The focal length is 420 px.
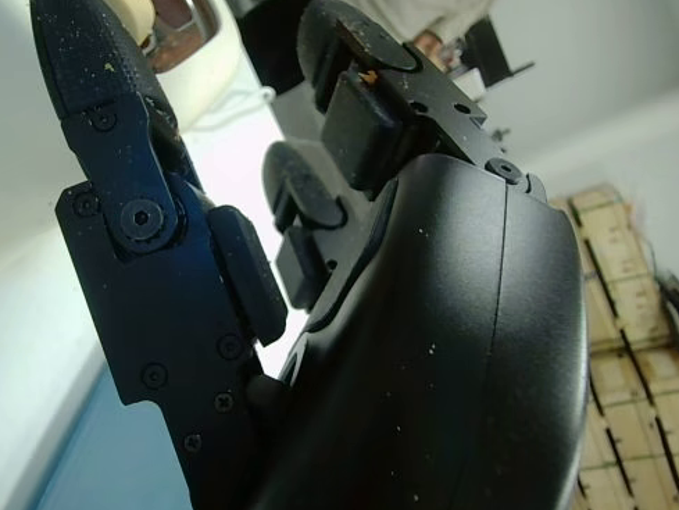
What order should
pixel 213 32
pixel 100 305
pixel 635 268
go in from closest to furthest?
1. pixel 100 305
2. pixel 213 32
3. pixel 635 268

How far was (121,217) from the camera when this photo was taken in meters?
0.066

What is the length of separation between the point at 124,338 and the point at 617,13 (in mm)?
4227

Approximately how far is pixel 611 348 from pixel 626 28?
7.648 ft

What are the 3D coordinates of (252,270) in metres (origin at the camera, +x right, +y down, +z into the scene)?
(-0.015, 0.003, 0.071)

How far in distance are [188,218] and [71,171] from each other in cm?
10.3

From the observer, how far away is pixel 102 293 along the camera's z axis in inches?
2.62

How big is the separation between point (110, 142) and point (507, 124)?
13.228ft

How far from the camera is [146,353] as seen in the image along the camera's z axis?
6.7 cm

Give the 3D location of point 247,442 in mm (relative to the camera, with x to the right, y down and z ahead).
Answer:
(-15, 31, 67)

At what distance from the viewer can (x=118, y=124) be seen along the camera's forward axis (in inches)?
2.64

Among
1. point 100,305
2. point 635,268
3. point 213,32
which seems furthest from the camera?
point 635,268

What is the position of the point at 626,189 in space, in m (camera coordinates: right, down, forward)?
(1.989, -0.457, 3.153)

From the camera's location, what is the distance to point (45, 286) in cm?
21.4

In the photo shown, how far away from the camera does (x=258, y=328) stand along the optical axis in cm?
7.2

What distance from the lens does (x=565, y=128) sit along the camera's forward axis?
355.8 centimetres

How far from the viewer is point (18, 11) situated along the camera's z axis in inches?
3.65

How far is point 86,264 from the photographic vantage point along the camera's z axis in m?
0.066

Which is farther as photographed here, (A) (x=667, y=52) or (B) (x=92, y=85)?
(A) (x=667, y=52)

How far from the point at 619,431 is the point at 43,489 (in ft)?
11.897

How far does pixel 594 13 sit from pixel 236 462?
4.193m

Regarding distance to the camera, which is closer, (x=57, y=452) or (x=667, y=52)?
(x=57, y=452)
